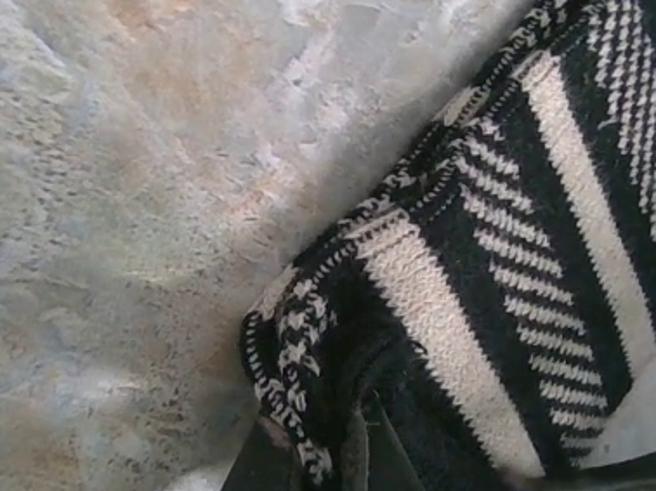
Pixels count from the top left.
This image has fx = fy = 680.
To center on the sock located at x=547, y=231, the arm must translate right.
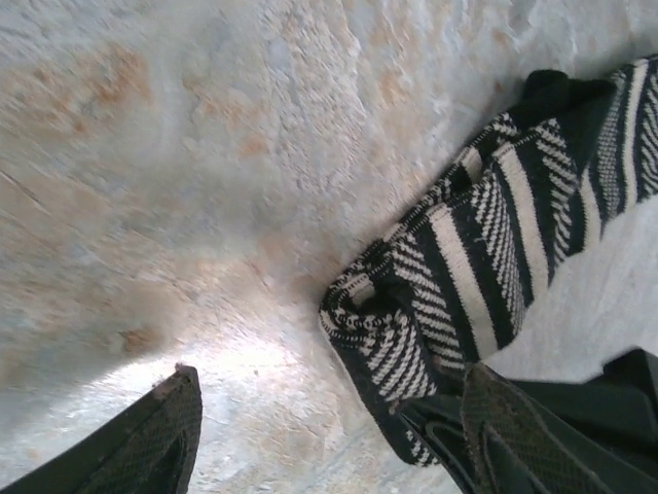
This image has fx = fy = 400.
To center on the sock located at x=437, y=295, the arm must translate right.
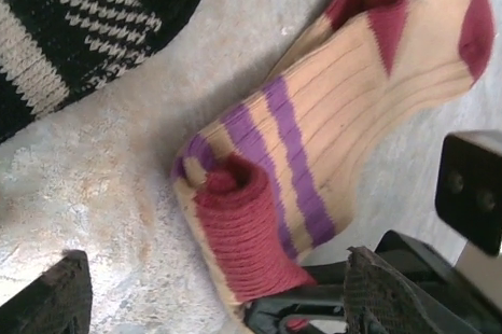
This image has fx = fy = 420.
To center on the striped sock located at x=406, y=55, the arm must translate right.
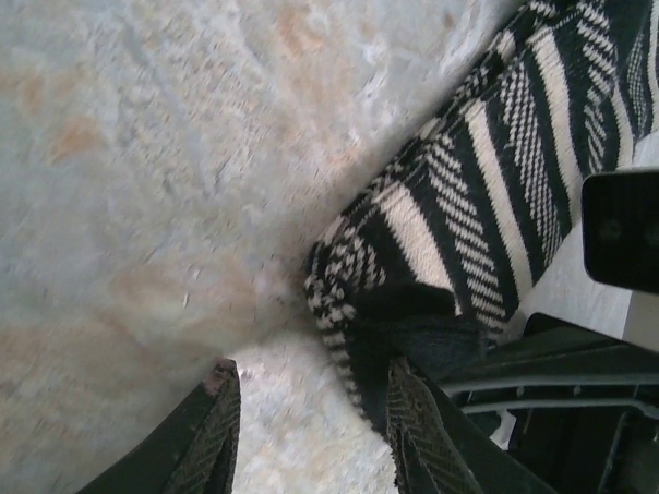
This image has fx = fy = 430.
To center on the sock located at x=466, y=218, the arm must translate right.
